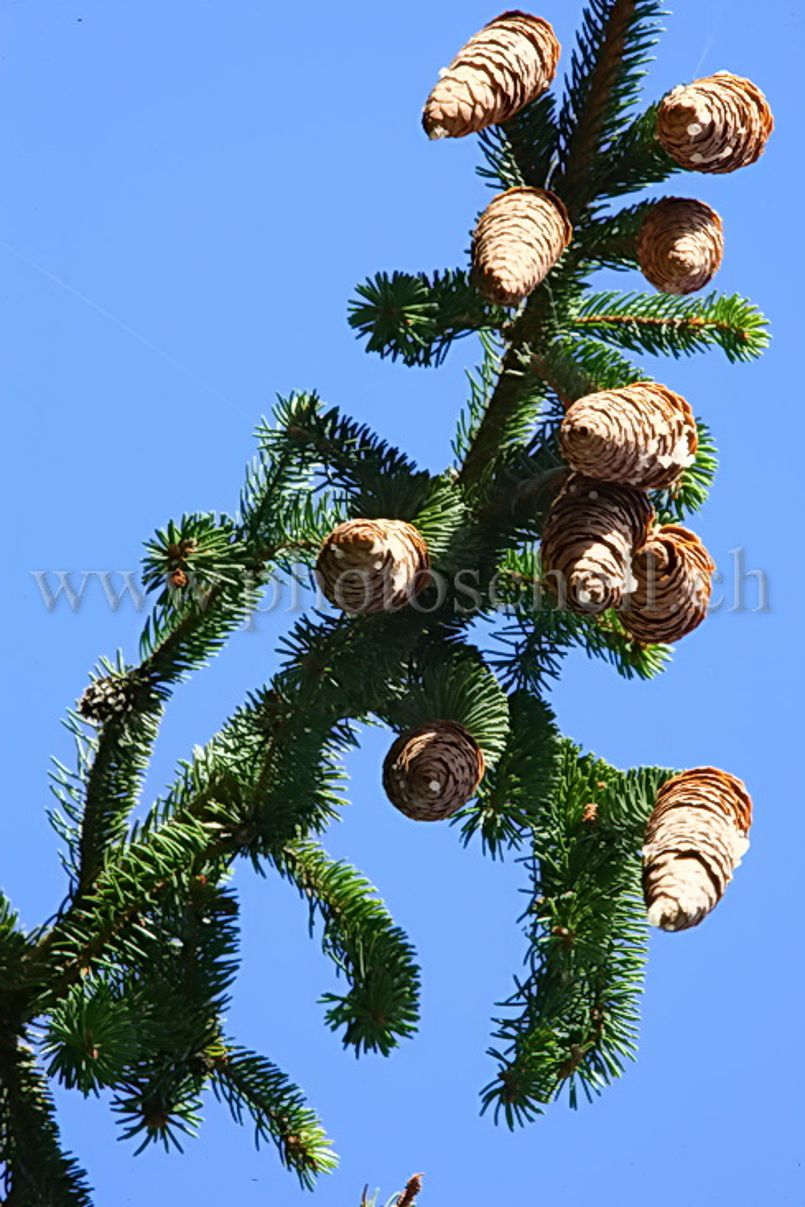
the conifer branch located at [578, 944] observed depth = 95.3 cm.
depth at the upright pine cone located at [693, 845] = 89.1 cm.
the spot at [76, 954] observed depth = 97.0 cm.
